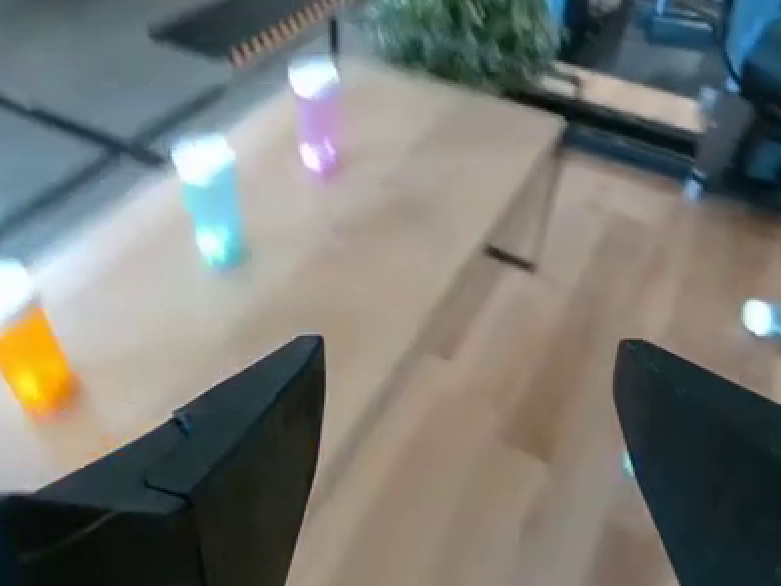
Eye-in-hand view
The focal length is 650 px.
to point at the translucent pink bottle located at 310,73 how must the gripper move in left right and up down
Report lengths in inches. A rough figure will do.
3 to the left, 1 up

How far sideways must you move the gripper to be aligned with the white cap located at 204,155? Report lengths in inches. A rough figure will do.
5 to the left

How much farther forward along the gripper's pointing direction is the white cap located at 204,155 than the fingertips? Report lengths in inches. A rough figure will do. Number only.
8

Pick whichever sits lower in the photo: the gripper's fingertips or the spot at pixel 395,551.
the spot at pixel 395,551

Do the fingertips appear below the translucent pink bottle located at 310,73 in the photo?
yes

